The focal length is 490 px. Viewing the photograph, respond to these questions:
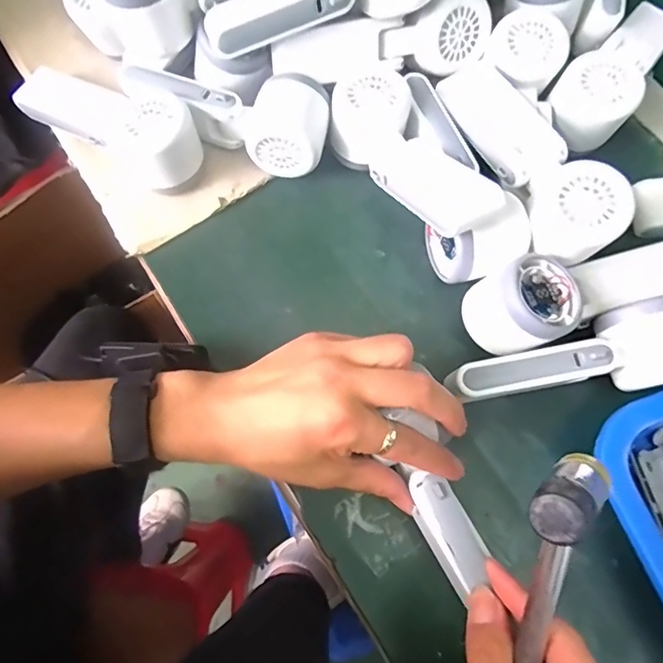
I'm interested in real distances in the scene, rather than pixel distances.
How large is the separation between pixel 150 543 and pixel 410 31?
2.637 feet

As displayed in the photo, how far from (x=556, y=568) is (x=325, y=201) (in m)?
0.297

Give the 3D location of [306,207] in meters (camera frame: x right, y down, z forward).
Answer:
(-0.023, -0.101, 0.407)

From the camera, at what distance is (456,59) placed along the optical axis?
1.332ft

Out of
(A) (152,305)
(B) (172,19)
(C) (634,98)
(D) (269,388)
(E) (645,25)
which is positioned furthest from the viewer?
(A) (152,305)

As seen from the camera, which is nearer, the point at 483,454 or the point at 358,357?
the point at 358,357

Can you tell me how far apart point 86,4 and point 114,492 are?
0.516 meters

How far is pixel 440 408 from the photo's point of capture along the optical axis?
0.276 m

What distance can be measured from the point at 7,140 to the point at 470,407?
2.185 feet

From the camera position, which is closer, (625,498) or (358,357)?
(358,357)

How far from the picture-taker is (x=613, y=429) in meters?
0.334

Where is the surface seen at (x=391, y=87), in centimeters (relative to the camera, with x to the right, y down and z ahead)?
(4.3, -18.2, 38.0)

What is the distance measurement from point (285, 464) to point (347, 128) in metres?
0.257

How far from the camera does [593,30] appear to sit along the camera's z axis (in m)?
0.433

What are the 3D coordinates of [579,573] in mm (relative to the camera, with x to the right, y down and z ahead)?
(161, 160, 338)

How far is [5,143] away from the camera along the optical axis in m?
0.623

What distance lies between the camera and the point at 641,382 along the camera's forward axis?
0.353 metres

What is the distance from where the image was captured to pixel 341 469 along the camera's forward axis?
0.907ft

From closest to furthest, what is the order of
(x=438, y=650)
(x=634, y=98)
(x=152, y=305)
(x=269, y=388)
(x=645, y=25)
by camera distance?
(x=269, y=388)
(x=438, y=650)
(x=634, y=98)
(x=645, y=25)
(x=152, y=305)

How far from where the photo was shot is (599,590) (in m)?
0.337

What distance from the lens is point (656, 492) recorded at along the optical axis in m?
0.346

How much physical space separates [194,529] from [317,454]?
74.1 cm

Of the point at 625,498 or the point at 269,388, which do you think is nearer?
the point at 269,388
